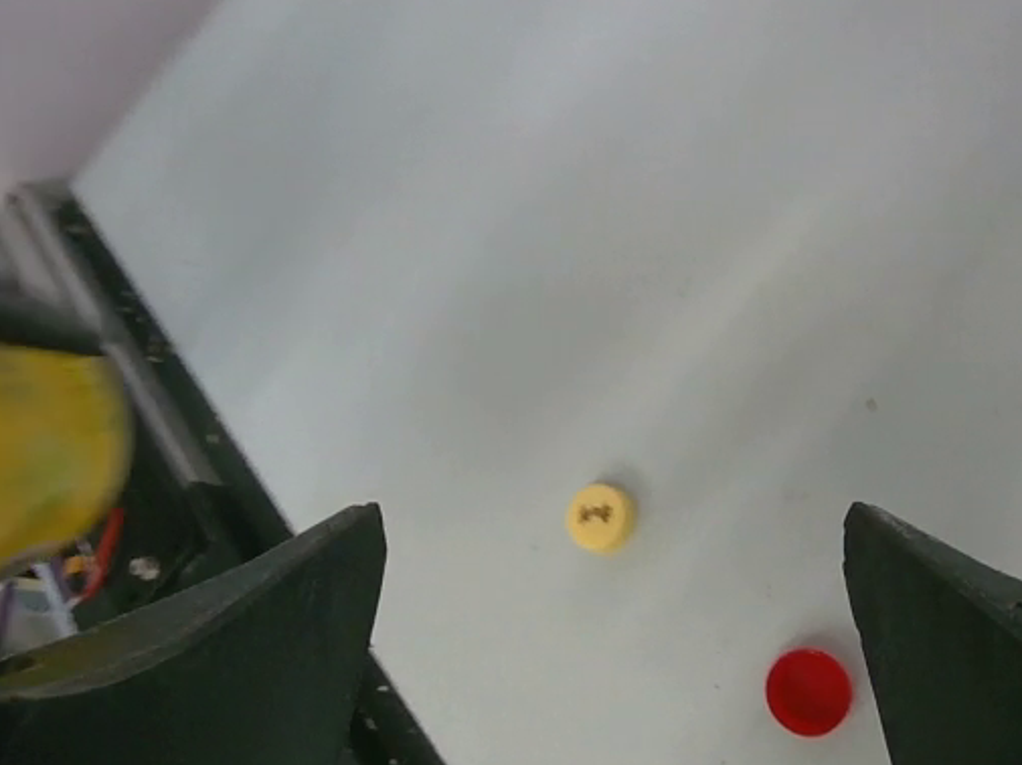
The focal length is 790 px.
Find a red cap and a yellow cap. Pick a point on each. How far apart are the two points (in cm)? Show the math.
Red cap: at (808, 689), depth: about 30.5 cm
Yellow cap: at (602, 513), depth: about 35.7 cm
Gap across the image: about 10.2 cm
Depth gap = 35.7 - 30.5 = 5.2 cm
Total distance = sqrt(gap across the image^2 + depth gap^2) = sqrt(10.2^2 + 5.2^2) = 11.4 cm
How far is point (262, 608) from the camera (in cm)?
9.9
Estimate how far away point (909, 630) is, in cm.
11.6
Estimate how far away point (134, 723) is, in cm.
7.4
